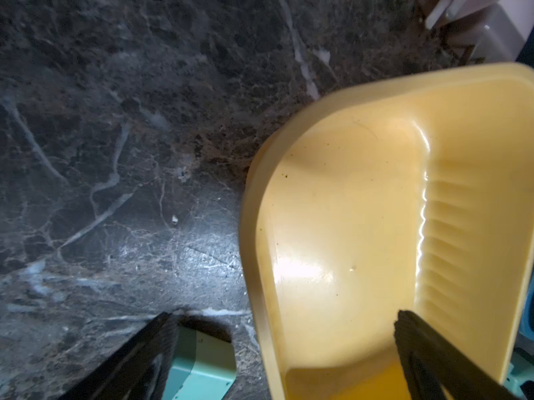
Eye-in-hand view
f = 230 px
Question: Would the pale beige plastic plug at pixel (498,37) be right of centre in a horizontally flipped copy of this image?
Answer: no

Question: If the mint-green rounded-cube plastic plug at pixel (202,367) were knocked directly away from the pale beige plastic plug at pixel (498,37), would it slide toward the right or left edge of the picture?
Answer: left

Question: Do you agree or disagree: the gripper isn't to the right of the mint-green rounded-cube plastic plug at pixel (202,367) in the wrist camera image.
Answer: disagree

